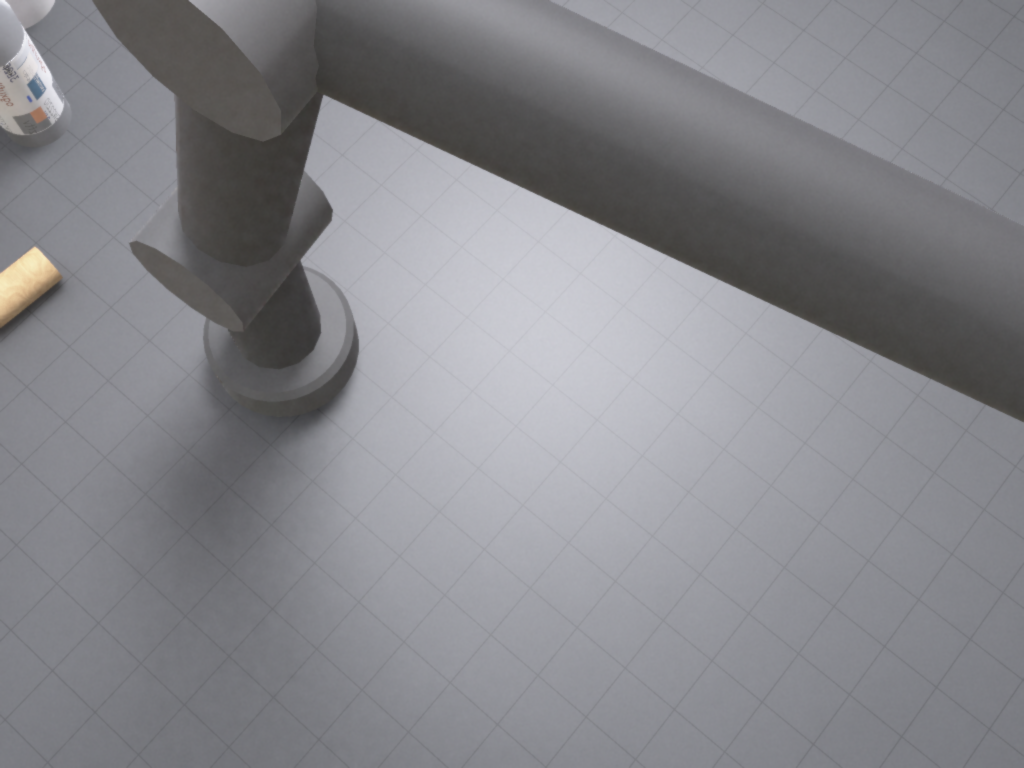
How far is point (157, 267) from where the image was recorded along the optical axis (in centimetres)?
57.6

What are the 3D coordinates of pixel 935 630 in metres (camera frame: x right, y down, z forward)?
(0.239, 0.139, 0.673)

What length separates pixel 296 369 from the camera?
68.9 centimetres

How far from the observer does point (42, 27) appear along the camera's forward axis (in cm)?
81.4

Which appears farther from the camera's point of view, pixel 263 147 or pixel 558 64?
pixel 263 147

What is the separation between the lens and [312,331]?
26.74 inches

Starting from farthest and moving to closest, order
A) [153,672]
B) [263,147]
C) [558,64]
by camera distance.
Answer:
[153,672]
[263,147]
[558,64]

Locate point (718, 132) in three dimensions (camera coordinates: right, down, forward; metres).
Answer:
(0.056, -0.069, 0.325)

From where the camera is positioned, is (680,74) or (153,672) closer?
(680,74)

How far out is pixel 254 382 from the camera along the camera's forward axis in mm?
686

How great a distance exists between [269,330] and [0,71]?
0.24 meters

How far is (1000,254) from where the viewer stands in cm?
33.0

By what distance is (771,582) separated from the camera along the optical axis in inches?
26.84

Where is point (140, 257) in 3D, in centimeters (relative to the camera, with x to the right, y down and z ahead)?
(-18.0, -6.1, 57.9)

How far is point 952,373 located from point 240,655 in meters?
0.45

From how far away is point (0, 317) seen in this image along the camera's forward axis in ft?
2.36

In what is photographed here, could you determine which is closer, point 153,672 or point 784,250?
point 784,250

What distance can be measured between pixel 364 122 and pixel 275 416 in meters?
0.21

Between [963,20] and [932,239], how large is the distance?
0.57 meters

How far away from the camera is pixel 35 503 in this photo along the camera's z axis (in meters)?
0.70

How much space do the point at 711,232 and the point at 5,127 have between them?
58.8cm

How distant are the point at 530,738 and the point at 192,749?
7.24 inches

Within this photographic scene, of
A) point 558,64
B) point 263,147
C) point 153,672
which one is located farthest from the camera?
point 153,672
